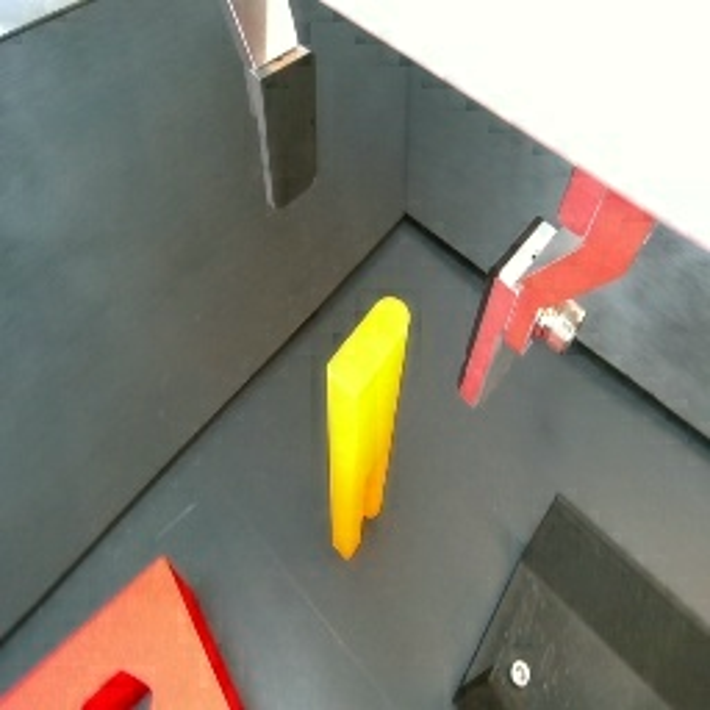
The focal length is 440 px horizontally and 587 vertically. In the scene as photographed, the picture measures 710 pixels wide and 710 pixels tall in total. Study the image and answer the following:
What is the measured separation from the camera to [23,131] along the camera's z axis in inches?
9.79

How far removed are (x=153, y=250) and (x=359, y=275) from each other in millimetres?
172

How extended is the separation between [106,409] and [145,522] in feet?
0.204

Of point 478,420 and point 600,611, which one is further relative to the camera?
point 478,420

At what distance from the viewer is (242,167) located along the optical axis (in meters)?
0.323

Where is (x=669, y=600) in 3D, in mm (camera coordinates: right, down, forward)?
(176, 99, 235)

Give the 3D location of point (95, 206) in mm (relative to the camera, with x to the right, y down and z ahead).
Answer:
(-157, -71, 270)

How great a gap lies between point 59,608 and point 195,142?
24.2cm

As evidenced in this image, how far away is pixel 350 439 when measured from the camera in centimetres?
17.9

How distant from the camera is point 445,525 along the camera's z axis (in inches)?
11.41

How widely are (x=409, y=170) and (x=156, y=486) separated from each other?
300 mm

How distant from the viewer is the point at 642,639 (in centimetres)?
24.2

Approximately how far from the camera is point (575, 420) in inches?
12.84

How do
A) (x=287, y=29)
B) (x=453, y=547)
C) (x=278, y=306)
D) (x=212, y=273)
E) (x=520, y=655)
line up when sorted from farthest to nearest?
(x=278, y=306), (x=212, y=273), (x=453, y=547), (x=520, y=655), (x=287, y=29)

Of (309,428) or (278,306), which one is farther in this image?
(278,306)

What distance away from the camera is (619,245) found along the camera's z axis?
0.086 meters

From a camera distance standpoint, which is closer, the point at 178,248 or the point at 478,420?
the point at 178,248

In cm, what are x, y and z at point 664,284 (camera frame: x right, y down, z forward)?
(23.7, -4.1, 32.0)

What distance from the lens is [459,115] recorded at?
390 millimetres

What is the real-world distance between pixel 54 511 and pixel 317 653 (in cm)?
17.2

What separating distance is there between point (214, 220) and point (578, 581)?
0.296 metres

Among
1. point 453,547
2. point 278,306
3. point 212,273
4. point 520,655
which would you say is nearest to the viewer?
point 520,655

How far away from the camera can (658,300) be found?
322 millimetres
